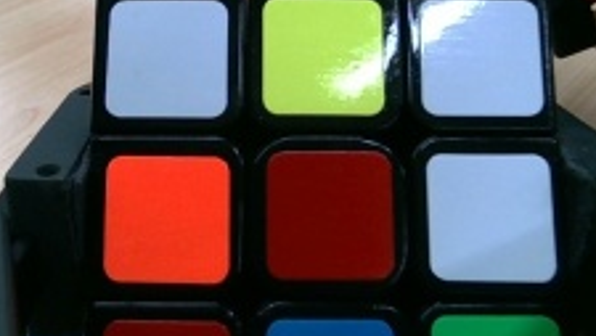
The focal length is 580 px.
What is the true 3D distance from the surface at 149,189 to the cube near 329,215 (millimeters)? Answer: 24 mm
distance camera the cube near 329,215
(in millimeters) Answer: 76 mm
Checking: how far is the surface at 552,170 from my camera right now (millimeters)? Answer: 79 mm
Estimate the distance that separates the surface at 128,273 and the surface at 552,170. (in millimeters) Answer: 57 mm
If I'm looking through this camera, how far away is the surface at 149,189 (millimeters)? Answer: 76 mm
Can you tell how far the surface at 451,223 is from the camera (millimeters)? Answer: 77 mm
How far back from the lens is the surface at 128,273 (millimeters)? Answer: 75 mm
